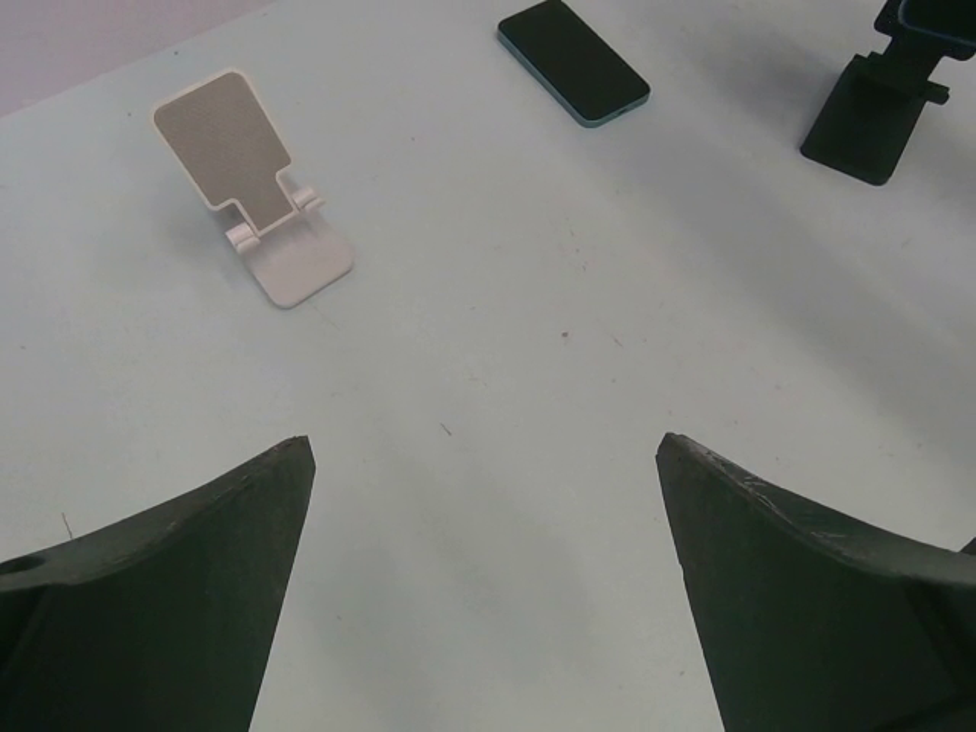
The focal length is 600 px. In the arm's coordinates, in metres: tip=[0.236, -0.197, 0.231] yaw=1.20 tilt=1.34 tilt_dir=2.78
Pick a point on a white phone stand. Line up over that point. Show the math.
White phone stand: at (224, 141)
Where the gripper would land: (501, 566)
Error right in the image ≈ -0.168 m
Error up in the image ≈ 0.242 m
Image right, in the arm's axes = (cos(yaw), sin(yaw)) = (cos(1.20), sin(1.20)) = (0.362, 0.932)
Image up, in the arm's axes = (-sin(yaw), cos(yaw)) = (-0.932, 0.362)
Move = error right * image right + error up * image up = -0.168 * (0.362, 0.932) + 0.242 * (-0.932, 0.362) = (-0.286, -0.069) m
Target = tip + move = (0.236, -0.197) + (-0.286, -0.069) = (-0.050, -0.266) m
Length of the move = sqrt((-0.286)^2 + (-0.069)^2) = 0.294 m
Lined up to begin with (within 0.02 m)? 0.294 >= 0.02, so no
